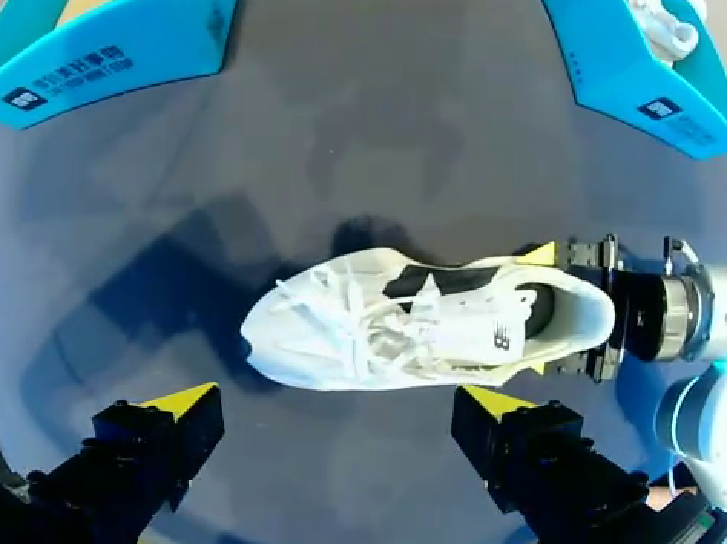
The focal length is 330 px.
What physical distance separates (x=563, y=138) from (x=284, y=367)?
368 millimetres

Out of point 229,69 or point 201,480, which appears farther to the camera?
point 201,480

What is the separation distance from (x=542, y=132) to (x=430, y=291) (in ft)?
0.771

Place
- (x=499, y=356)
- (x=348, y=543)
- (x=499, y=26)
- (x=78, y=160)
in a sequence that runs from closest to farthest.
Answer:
(x=499, y=356) → (x=78, y=160) → (x=499, y=26) → (x=348, y=543)

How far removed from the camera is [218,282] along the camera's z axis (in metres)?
0.277

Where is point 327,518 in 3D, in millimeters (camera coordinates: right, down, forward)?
(-36, 294, 303)

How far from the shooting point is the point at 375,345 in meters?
0.216

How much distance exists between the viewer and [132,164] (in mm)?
261

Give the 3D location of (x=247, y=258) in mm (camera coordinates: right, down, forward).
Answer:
(-103, -12, 278)

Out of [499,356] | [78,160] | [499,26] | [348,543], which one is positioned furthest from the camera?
[348,543]

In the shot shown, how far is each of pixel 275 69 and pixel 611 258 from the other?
0.362 m

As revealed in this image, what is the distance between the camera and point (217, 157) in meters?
0.269

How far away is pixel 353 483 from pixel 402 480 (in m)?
0.054

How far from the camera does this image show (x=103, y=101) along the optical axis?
250 mm

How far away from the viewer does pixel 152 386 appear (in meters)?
0.278

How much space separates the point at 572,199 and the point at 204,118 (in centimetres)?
39.6

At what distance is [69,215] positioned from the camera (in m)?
0.256

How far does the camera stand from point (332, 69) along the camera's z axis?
0.272 metres

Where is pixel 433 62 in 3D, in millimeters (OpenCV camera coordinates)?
(76, -215, 279)

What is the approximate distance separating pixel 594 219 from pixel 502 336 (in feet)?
0.740

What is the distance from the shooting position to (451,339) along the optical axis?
8.21 inches

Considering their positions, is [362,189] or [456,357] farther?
[362,189]

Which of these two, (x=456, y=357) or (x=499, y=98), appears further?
(x=499, y=98)
